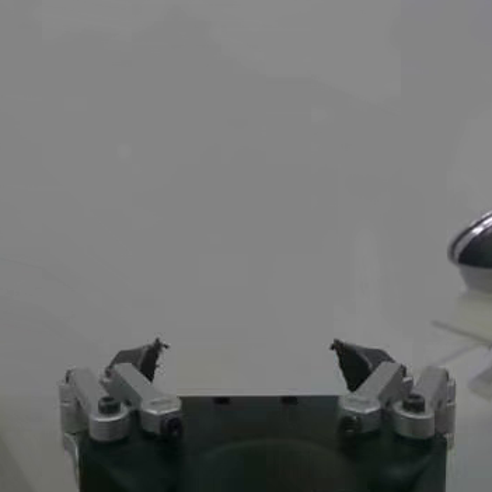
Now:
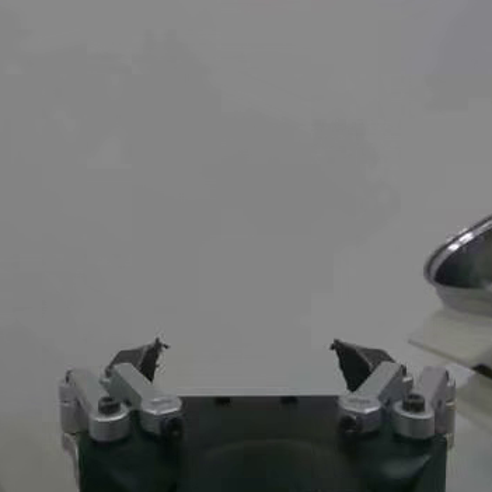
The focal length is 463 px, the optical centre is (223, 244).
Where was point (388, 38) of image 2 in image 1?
[409, 22]
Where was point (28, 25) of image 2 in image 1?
[46, 12]
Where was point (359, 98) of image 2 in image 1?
[378, 83]
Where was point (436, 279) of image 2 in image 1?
[461, 261]
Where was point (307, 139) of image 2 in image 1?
[326, 125]
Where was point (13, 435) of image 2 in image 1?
[32, 419]
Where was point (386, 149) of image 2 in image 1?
[405, 134]
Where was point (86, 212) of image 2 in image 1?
[104, 198]
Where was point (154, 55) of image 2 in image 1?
[172, 41]
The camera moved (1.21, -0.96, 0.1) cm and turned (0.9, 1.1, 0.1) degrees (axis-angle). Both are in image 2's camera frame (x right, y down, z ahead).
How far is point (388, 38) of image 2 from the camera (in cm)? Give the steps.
Match in image 1: (409, 22)
Lens distortion: small
With the camera's turn undone = (409, 22) rotated by (-0.9, -1.1, -0.1) degrees = (397, 32)
Disparity in x = 397 - 388 = 9 px, too small to triangulate
Depth ~ 64.3 cm
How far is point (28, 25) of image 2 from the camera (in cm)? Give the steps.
Match in image 1: (46, 12)
Lens distortion: small
With the camera's turn undone = (46, 12) rotated by (-0.9, -1.1, -0.1) degrees = (37, 20)
Disparity in x = 37 - 28 = 9 px, too small to triangulate
Depth ~ 65.7 cm
